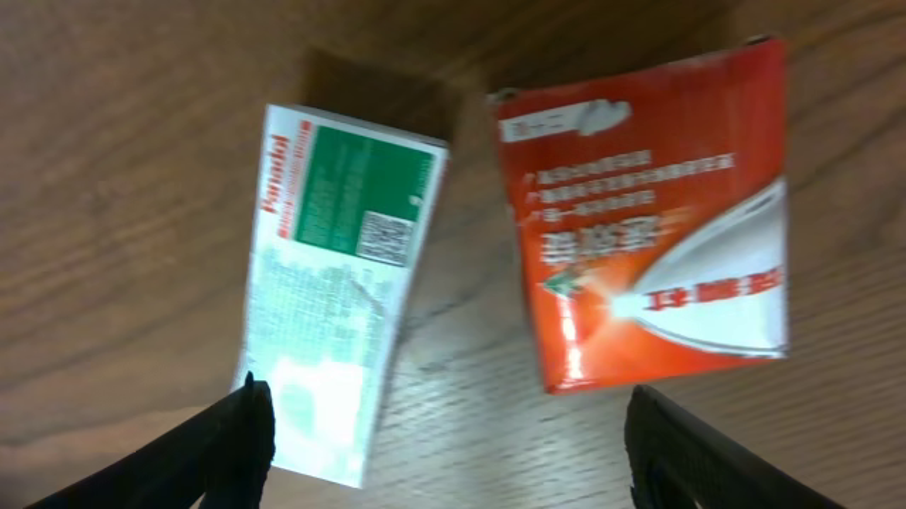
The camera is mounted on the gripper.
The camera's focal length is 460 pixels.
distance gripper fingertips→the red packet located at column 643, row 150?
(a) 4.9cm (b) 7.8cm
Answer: b
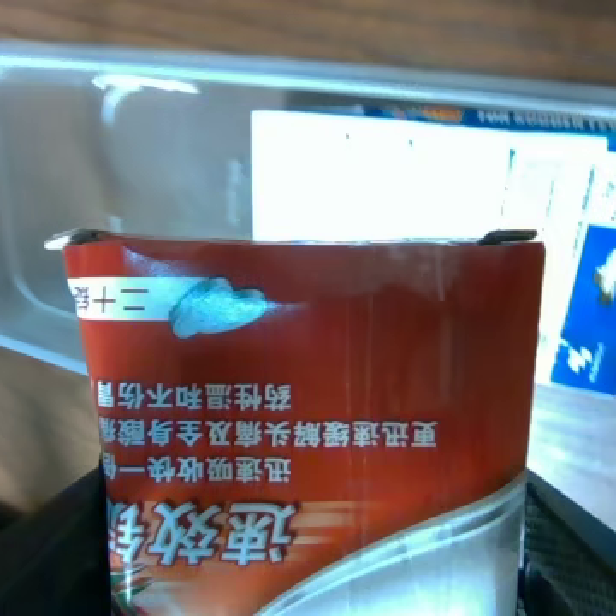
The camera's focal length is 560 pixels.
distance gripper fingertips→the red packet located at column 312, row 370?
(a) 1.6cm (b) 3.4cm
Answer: b
